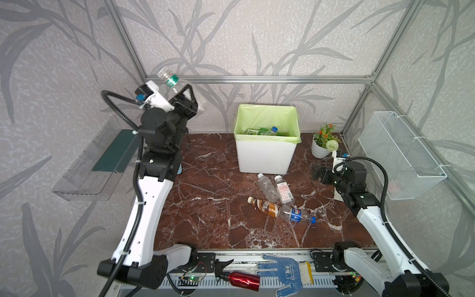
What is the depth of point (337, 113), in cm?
118.4
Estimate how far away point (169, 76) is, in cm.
53.4
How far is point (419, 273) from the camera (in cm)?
40.4
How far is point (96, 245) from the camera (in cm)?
68.0
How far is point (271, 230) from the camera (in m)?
0.838
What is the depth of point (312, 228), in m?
0.843
